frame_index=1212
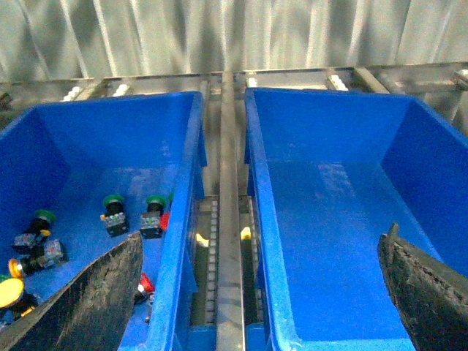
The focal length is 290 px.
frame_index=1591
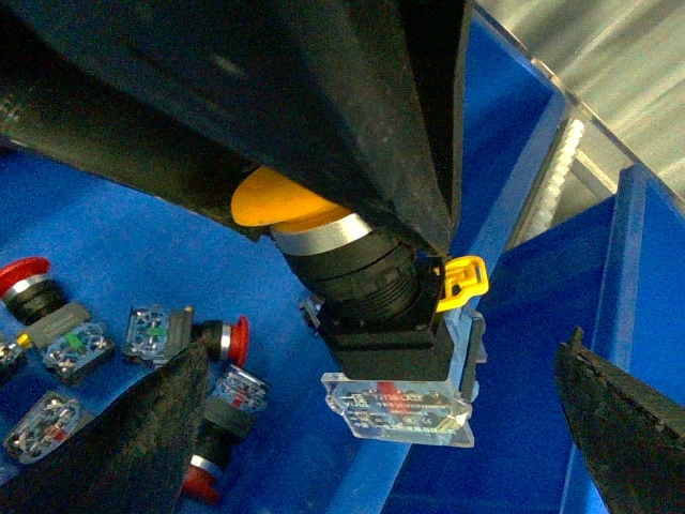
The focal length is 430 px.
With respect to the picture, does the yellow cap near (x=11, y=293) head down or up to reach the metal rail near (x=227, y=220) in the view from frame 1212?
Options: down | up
up

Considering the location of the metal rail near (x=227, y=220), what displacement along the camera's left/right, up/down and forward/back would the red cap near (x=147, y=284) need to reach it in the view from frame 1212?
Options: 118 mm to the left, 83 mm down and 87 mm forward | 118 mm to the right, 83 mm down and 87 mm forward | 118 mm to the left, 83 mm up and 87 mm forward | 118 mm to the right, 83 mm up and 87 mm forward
118 mm to the right, 83 mm up and 87 mm forward

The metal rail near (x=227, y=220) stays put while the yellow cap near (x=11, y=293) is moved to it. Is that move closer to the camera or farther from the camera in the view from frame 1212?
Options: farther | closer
farther

